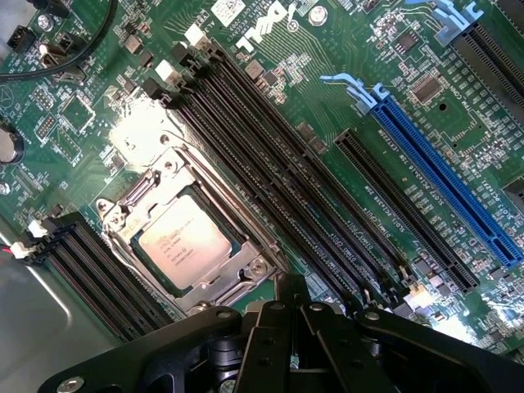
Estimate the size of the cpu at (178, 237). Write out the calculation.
Physical span ≈ 3.6 cm
Opposite edges: (162, 220), (209, 269)
Span in pixels = √((209 - 162)² + (269 - 220)²) = 68 px
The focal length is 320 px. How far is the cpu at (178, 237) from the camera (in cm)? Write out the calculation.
Depth = focal length · physical span / span in pixels = 320 · 3.6 / 68 = 16.9 cm
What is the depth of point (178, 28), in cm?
15.4
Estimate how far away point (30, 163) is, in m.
0.189
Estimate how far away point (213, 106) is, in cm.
15.4
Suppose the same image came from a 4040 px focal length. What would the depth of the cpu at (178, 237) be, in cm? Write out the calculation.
Depth = focal length · physical span / span in pixels = 4040 · 3.6 / 68 = 213.9 cm
